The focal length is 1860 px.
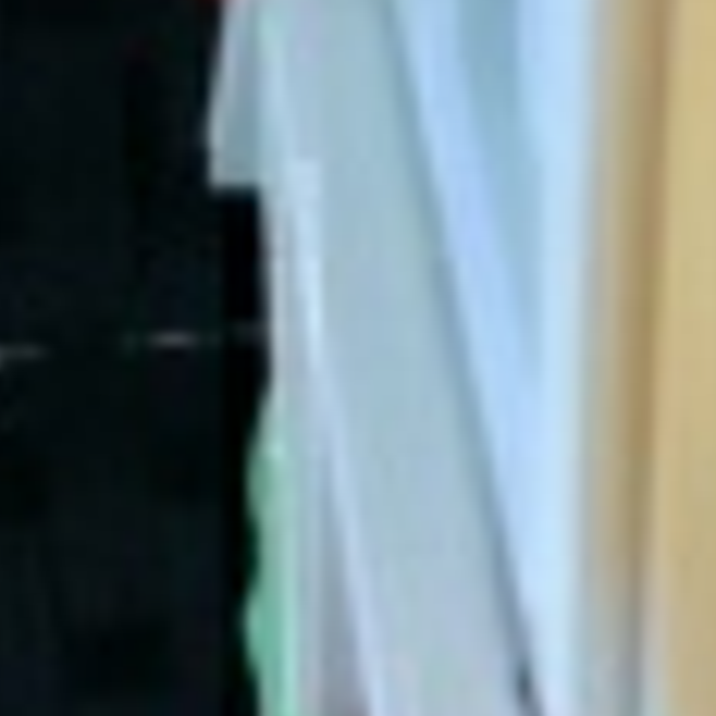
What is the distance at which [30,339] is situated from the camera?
67.8 cm

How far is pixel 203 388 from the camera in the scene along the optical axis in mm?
687

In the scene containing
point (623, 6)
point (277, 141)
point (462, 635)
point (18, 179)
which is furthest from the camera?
point (18, 179)

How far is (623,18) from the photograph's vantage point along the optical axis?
10.1cm

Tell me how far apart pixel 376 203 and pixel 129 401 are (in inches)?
21.18

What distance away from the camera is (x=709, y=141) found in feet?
0.293

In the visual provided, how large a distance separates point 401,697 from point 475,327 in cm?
3.2

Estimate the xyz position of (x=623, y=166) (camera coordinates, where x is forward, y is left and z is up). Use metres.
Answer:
(0.104, -0.015, 0.011)

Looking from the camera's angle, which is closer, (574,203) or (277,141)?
(574,203)

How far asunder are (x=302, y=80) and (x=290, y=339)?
0.029 meters

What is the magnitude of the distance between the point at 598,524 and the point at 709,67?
3.4 centimetres

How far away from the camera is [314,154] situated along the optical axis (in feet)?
0.523

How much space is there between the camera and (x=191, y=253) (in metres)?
0.669

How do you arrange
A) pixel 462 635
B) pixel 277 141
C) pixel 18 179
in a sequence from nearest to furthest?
1. pixel 462 635
2. pixel 277 141
3. pixel 18 179

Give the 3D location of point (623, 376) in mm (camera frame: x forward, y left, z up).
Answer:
(110, -16, -1)

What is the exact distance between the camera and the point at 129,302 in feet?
2.213

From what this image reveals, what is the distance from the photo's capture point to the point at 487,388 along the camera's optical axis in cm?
14.3

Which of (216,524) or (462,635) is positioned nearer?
(462,635)

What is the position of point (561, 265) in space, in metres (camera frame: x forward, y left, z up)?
(0.109, -0.012, 0.005)

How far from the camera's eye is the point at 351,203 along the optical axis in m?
0.157

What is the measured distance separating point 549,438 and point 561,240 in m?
0.014
